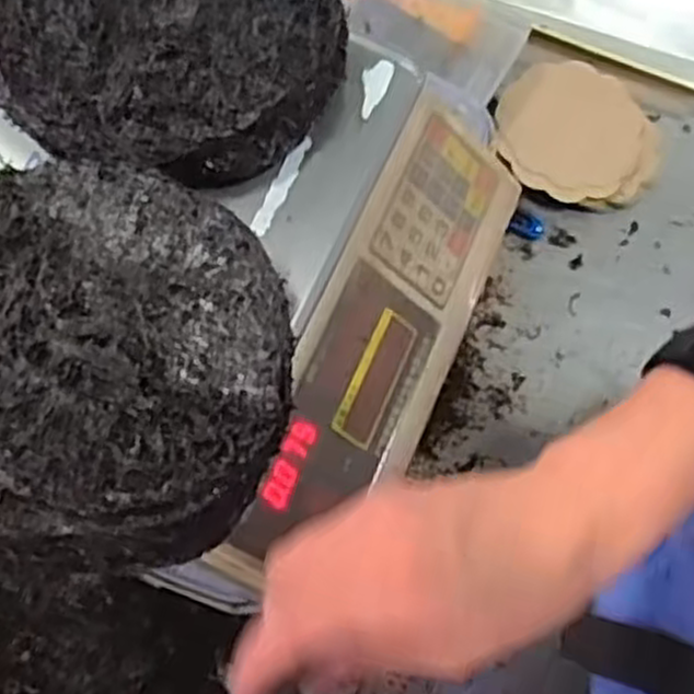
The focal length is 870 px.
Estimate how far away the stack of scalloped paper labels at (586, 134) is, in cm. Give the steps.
Edge pixels: (493, 134), (658, 134)
Actual size ~ 15.7 cm
Apparent size = 658 - 493 = 165 px
Distance = focal length * actual size / apparent size = 870 * 15.7 / 165 = 82.8 cm
